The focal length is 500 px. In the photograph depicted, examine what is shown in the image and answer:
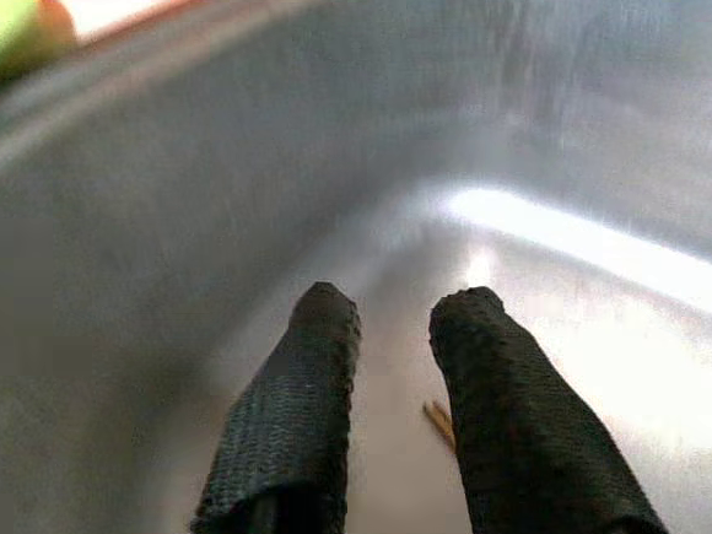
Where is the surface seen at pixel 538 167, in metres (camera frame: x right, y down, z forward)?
(0.119, -0.065, 0.317)

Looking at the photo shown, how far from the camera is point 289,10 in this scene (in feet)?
0.760

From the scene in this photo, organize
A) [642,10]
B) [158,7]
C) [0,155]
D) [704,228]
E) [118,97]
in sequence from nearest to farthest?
[0,155] → [118,97] → [158,7] → [642,10] → [704,228]

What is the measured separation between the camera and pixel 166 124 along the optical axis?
196 mm

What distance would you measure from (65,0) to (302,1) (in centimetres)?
10.3

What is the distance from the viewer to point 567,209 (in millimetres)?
323

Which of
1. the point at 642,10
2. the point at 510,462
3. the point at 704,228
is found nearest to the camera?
the point at 510,462

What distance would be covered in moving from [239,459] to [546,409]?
39 mm

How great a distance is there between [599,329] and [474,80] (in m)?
0.171

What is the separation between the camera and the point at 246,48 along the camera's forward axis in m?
0.219

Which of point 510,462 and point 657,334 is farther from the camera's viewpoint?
point 657,334

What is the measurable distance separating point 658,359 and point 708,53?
0.551 ft

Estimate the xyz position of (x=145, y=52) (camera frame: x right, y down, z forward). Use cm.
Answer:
(-8.0, -8.2, 18.9)

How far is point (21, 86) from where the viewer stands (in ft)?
0.538

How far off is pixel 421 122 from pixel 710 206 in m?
0.175

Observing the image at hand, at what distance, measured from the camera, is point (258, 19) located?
221 mm

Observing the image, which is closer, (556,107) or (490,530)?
(490,530)

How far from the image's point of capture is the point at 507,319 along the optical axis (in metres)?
0.084

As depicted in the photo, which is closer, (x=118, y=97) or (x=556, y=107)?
(x=118, y=97)

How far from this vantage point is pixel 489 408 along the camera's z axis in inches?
2.71

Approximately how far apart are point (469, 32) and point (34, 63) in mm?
211

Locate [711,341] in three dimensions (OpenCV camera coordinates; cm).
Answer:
(21.5, 4.5, 29.0)

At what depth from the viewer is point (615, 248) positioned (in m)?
0.317
